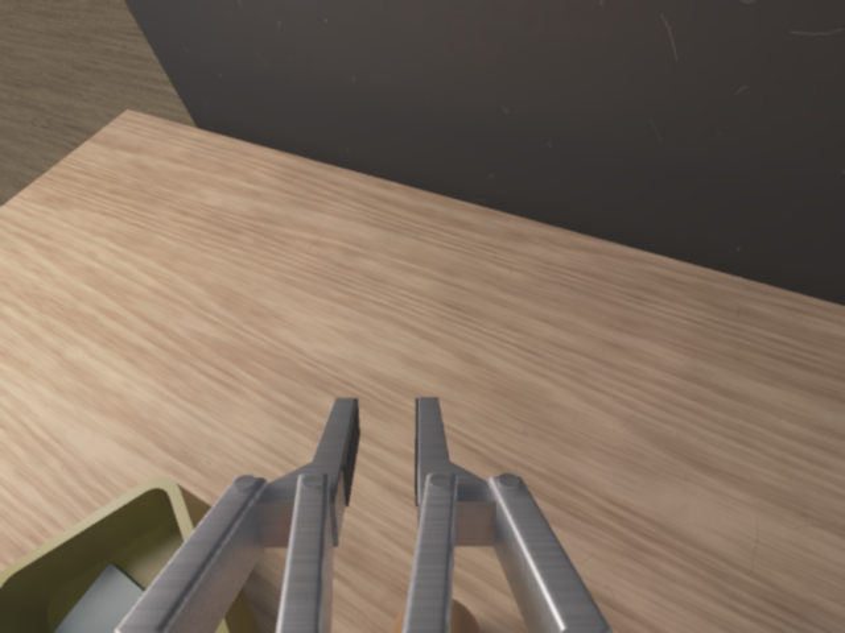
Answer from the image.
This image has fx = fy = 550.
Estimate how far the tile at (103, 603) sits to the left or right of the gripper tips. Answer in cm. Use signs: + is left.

+15.5

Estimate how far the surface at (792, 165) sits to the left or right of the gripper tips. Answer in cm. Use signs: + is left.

-24.8

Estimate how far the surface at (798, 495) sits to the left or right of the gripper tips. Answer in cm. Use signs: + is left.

-19.6

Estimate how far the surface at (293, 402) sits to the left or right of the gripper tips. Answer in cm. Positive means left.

+7.1

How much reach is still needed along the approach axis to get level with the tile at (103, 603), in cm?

6.5

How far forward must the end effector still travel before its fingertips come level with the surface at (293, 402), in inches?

6.4

